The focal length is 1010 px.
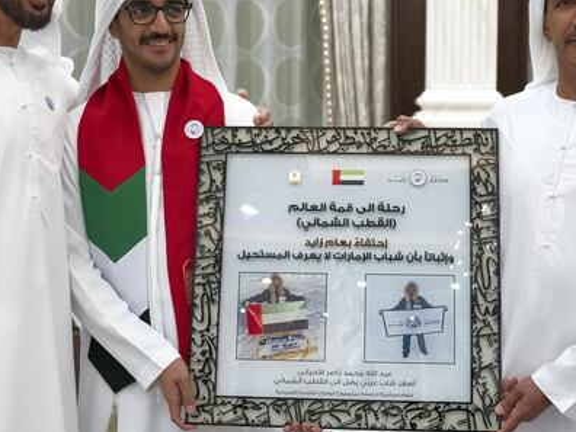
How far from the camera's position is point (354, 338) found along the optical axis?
2.02 meters

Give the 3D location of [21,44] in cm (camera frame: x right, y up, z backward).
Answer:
(-58, 38, -218)

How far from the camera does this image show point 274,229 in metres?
2.05

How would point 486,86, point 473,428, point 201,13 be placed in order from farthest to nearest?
point 486,86, point 201,13, point 473,428

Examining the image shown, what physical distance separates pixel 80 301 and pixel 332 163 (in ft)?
1.97

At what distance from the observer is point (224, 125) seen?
213 centimetres

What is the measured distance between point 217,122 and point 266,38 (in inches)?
182

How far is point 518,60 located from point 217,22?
2.00 meters

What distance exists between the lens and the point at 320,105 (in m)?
6.72

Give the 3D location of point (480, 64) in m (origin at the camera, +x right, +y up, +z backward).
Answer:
(1.19, 0.93, -6.17)

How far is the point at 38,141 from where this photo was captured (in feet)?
6.70

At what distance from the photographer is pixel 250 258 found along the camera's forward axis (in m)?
2.04

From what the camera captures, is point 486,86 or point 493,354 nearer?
point 493,354

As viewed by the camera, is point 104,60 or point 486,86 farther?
point 486,86

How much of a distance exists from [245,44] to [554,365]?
16.3 ft

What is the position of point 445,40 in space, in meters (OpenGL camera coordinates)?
(0.97, 1.08, -6.17)

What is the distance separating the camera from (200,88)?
2.19 meters

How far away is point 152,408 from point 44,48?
0.82 metres

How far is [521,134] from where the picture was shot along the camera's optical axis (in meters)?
2.18

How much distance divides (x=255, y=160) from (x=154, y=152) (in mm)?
231

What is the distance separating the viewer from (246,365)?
200cm

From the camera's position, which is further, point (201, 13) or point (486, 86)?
point (486, 86)

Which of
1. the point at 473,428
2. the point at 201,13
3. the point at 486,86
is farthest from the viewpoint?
the point at 486,86
